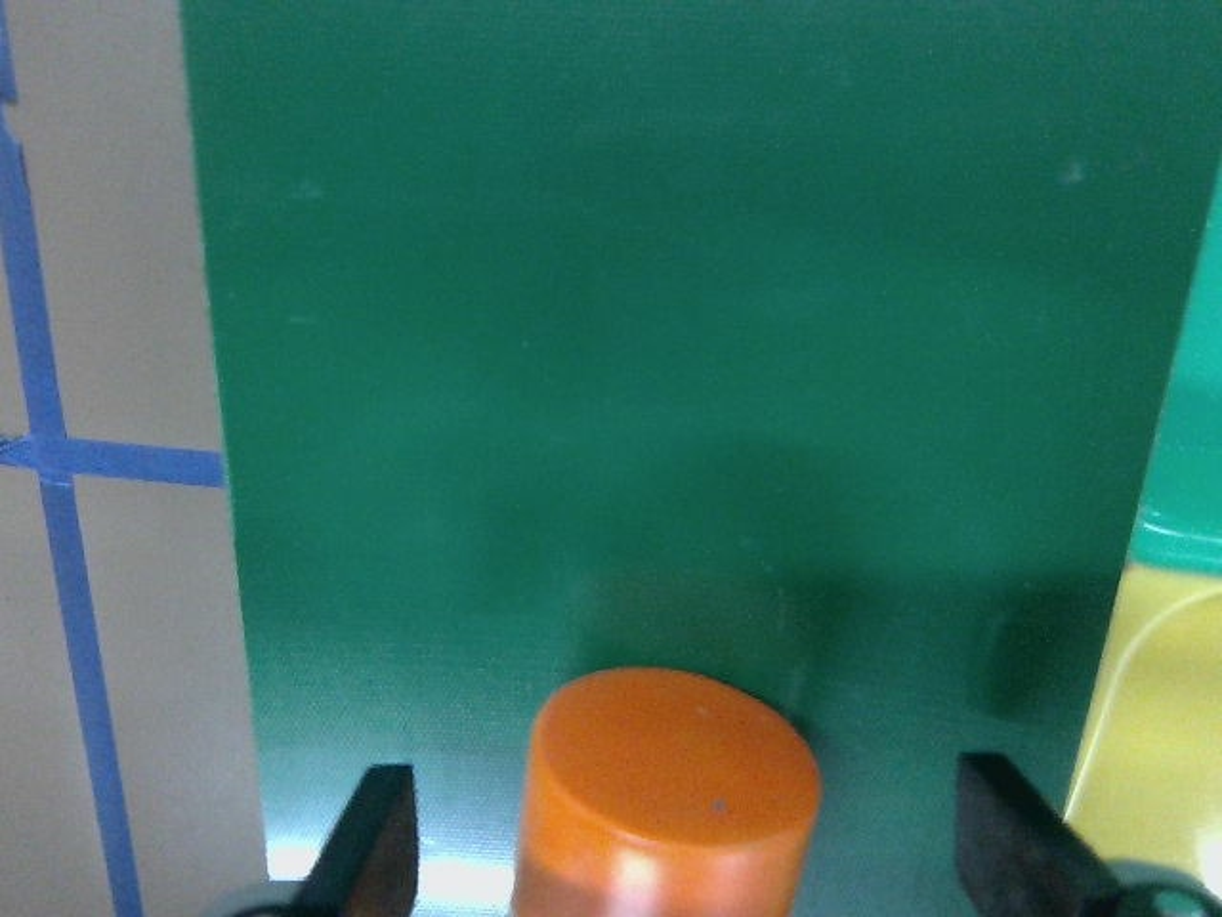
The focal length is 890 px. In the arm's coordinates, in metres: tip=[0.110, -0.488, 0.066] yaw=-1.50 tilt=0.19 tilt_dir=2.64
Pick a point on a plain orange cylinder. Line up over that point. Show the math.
Plain orange cylinder: at (673, 801)
Where the gripper would land: (680, 773)
Offset right in the picture ≈ -0.001 m
Offset up in the picture ≈ 0.016 m, ignoring height (the point only appears below the landing spot because of the viewpoint)
Picture right, in the arm's axes = (cos(yaw), sin(yaw)) = (cos(-1.50), sin(-1.50)) = (0.071, -0.997)
Picture up, in the arm's axes = (-sin(yaw), cos(yaw)) = (0.997, 0.071)
Move = offset right * picture right + offset up * picture up = -0.001 * (0.071, -0.997) + 0.016 * (0.997, 0.071) = (0.016, 0.002) m
New position = tip + move = (0.110, -0.488) + (0.016, 0.002) = (0.126, -0.486) m
Length of the move = sqrt(0.016^2 + 0.002^2) = 0.016 m
Lined up before the move (within 0.02 m)? 0.016 < 0.02, so yes
